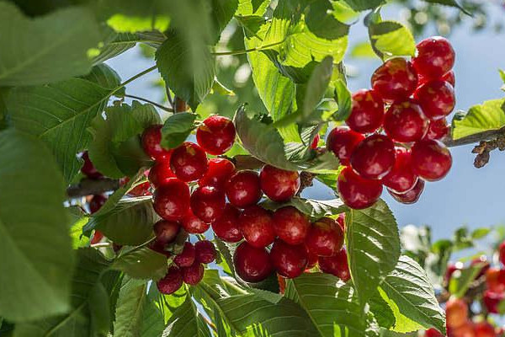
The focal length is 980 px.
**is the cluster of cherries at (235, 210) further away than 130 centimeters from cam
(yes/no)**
No

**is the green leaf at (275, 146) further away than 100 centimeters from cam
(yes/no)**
No

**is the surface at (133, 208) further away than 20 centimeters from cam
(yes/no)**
Yes

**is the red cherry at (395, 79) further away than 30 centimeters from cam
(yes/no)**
Yes

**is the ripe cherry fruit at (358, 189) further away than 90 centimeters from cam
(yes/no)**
No

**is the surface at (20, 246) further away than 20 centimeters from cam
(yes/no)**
Yes

